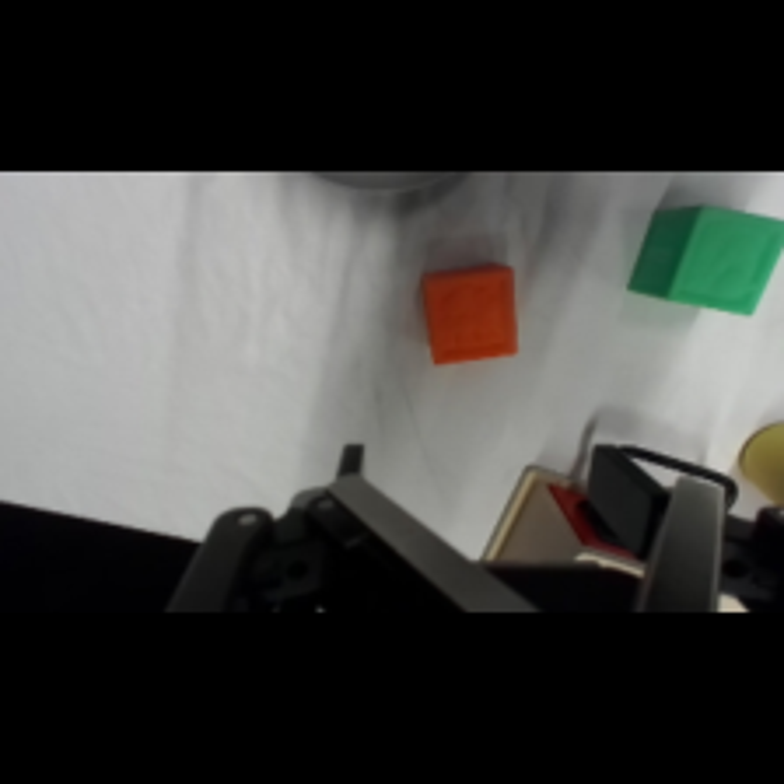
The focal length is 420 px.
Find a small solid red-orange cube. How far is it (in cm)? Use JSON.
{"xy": [470, 313], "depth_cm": 27.1}
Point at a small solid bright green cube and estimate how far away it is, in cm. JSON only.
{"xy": [705, 257], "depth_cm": 25.4}
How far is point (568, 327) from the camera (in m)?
0.320
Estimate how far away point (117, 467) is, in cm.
37.2
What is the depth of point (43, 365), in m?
0.343
